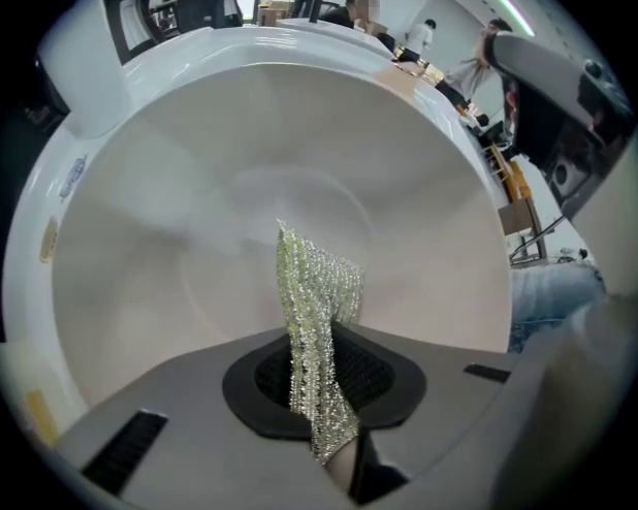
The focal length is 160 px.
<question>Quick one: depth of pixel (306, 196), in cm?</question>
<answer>16 centimeters</answer>
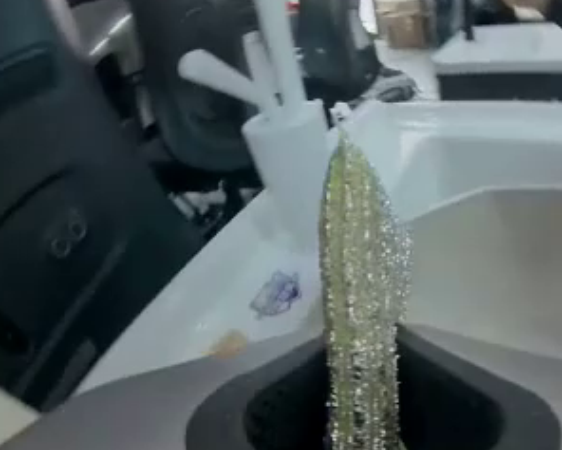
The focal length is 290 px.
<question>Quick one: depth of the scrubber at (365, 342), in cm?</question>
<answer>7 centimeters</answer>
